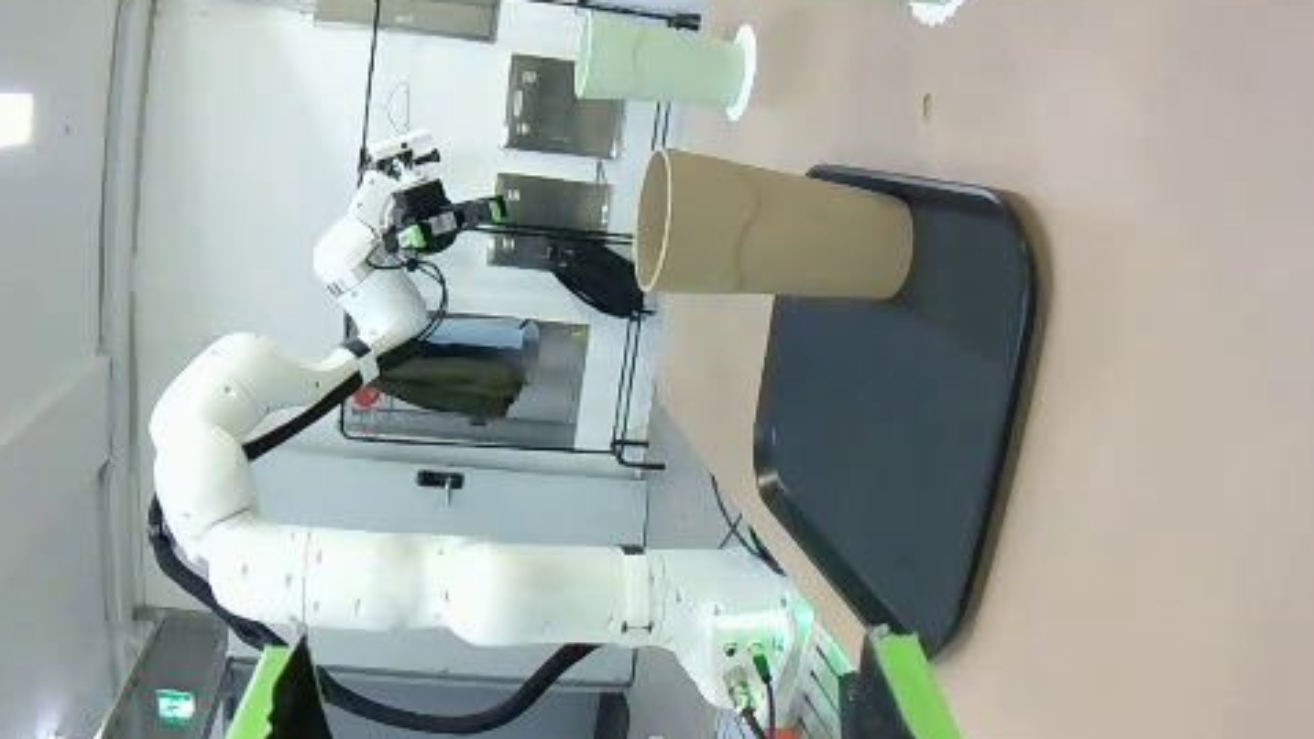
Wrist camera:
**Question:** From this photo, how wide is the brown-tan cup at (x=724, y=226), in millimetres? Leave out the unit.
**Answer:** 71

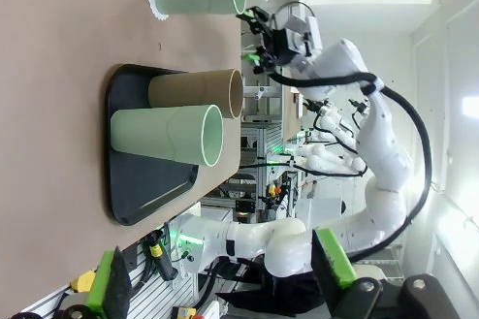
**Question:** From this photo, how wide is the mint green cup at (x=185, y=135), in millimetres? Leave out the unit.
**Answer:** 68

